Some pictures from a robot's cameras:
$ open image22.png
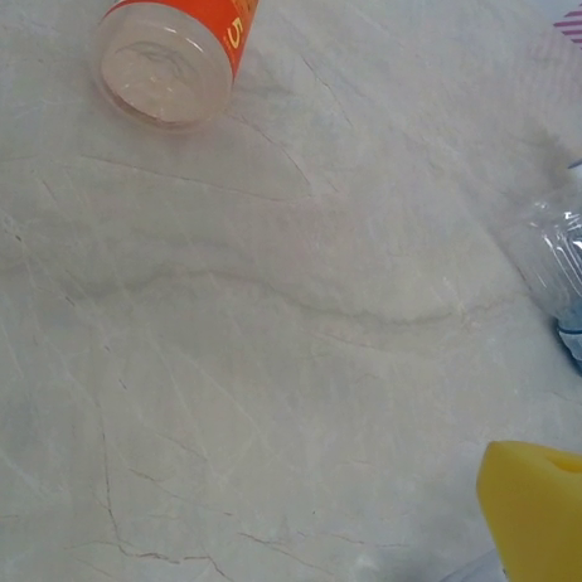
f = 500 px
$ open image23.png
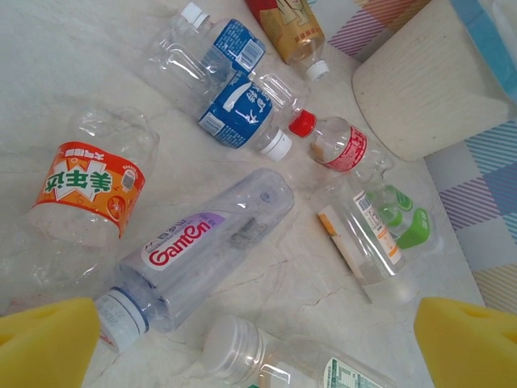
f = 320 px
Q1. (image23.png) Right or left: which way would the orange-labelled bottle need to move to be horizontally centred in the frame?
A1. right

